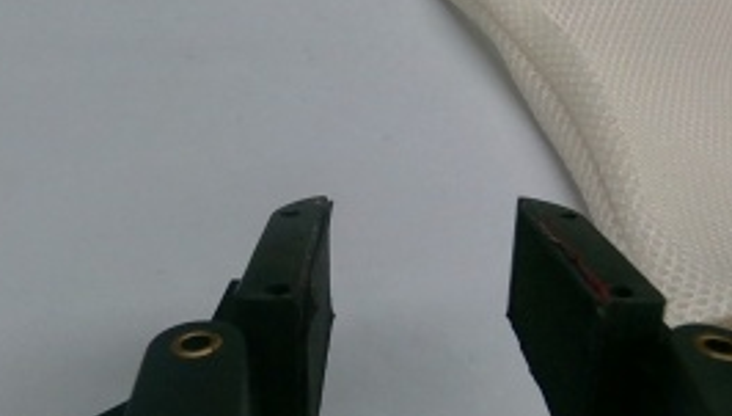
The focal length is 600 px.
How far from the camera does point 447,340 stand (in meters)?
0.166

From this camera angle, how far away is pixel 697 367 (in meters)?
0.065

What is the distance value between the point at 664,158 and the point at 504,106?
65 millimetres

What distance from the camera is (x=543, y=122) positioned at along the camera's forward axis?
0.235 meters

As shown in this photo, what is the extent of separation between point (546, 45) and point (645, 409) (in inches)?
7.93

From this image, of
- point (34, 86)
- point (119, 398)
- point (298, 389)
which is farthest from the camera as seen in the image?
point (34, 86)

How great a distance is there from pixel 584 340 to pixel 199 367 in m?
0.048

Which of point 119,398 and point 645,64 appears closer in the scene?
point 119,398

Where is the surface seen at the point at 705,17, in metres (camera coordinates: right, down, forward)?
(0.164, -0.092, 0.287)

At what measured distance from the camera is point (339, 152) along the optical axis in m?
0.207

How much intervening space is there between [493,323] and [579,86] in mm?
111

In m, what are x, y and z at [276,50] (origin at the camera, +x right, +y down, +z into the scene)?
(-0.036, -0.062, 0.238)

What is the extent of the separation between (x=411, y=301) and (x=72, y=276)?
3.63 inches

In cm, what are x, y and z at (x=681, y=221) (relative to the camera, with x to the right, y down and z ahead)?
(11.3, 0.5, 21.4)

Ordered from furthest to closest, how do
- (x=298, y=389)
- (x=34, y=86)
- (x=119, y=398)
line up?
(x=34, y=86), (x=119, y=398), (x=298, y=389)

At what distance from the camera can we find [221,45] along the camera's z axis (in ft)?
0.767

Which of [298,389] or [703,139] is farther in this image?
[703,139]

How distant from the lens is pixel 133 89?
8.21 inches

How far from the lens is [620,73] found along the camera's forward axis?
25.6 cm

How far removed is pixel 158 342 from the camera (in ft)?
0.228

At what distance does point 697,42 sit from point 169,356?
29.2 centimetres

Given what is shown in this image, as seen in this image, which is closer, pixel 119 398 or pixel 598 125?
pixel 119 398

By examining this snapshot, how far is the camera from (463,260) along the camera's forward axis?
186 millimetres
